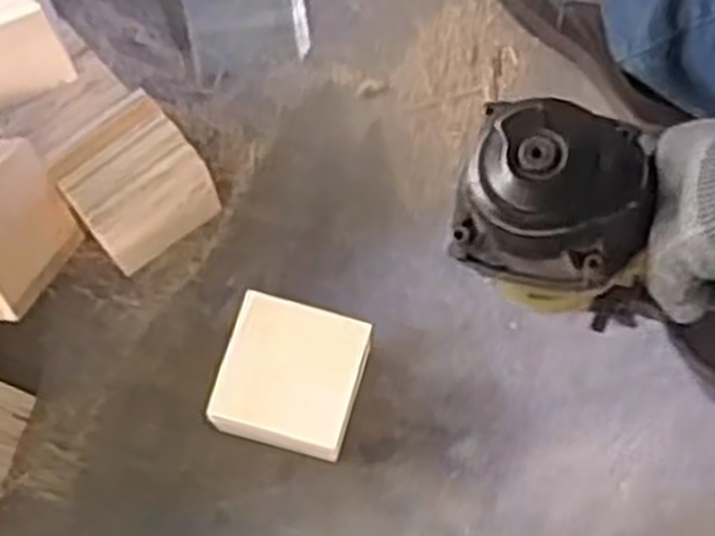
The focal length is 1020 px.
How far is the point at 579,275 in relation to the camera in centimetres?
52.2

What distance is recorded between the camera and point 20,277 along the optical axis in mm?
719

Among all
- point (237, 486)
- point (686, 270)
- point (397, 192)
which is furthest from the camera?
point (397, 192)

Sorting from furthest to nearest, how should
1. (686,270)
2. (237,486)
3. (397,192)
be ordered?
1. (397,192)
2. (237,486)
3. (686,270)

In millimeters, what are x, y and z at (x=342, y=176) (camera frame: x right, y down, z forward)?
(-12, -74, 834)

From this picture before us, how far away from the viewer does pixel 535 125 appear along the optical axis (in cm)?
49.8

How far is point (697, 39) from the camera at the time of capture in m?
0.715

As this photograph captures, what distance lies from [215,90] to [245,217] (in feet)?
0.398

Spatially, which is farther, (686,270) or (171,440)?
(171,440)

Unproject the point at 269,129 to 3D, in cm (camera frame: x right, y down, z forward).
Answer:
(-7.2, -11.3, 83.7)

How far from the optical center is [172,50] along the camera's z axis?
87.2 cm

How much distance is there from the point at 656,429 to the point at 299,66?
1.347ft

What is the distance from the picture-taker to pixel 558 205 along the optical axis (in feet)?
1.606

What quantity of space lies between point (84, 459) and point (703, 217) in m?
0.501

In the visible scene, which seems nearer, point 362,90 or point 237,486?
point 237,486

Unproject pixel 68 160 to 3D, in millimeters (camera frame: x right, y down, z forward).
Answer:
(-208, -77, 738)

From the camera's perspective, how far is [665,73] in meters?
0.749

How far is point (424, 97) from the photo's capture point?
0.852 meters

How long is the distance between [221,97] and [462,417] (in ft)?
1.095

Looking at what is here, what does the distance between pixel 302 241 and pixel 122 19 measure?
254mm

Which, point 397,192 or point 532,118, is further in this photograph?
point 397,192

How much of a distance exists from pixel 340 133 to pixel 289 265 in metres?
0.122

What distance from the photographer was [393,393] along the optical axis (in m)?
0.779
